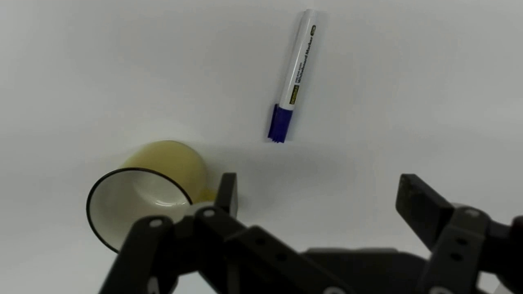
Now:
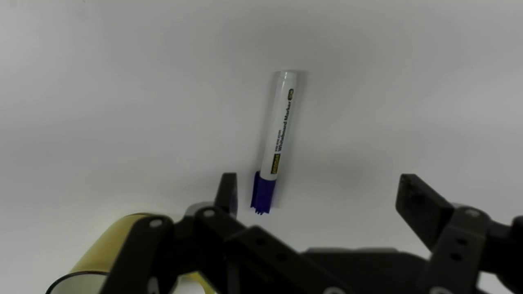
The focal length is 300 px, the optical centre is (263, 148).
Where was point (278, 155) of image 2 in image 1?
[297, 86]
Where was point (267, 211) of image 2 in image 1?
[282, 141]
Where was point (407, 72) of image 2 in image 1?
[413, 18]
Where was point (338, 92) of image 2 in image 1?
[354, 32]
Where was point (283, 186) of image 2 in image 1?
[298, 119]
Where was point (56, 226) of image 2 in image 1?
[86, 148]
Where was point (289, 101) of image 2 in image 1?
[311, 36]
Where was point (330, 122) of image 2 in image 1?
[344, 60]
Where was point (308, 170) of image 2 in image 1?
[321, 105]
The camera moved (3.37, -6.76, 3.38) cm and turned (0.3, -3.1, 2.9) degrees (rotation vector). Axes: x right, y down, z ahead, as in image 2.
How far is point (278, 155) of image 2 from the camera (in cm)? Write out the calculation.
In image 1: (297, 86)
Lens distortion: small
Corrected for the turn = (297, 86) rotated by (-0.3, 3.1, -2.9) degrees = (310, 85)
Disparity in y = 85 − 155 = -70 px
Pixels from centre = 85 − 148 = -63 px
Depth = (focal length × move down − pixels from centre × move ahead) / disparity = (300 × (-6.76) − (-63) × 3.38) / (-70) = (-2028 − (-212.94)) / (-70) = -1815.06 / (-70) = 25.9 cm
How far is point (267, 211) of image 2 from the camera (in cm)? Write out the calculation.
In image 1: (282, 141)
Lens distortion: small
Corrected for the turn = (282, 141) rotated by (-0.3, 3.1, -2.9) degrees = (298, 141)
Disparity in y = 141 − 211 = -70 px
Pixels from centre = 141 − 148 = -7 px
Depth = (focal length × move down − pixels from centre × move ahead) / disparity = (300 × (-6.76) − (-7) × 3.38) / (-70) = (-2028 − (-23.66)) / (-70) = -2004.34 / (-70) = 28.6 cm
